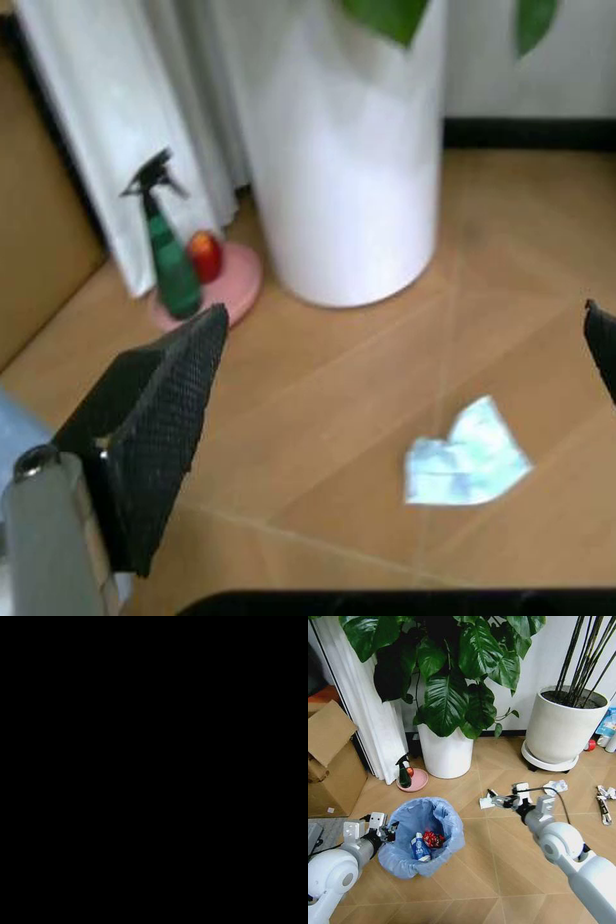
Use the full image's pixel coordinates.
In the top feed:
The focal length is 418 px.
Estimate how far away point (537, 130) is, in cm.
101.0
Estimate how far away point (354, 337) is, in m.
0.72
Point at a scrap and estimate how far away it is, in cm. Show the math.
Position in the image: (467, 457)
Opposite edges: (406, 499), (512, 433)
Size in the image = √((512 − 406)² + (499 − 433)²) = 125 px
Real size ≈ 16.2 cm
Depth = focal length × real size / size in the image = 418 × 16.2 / 125 = 54.2 cm
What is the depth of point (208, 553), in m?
0.53
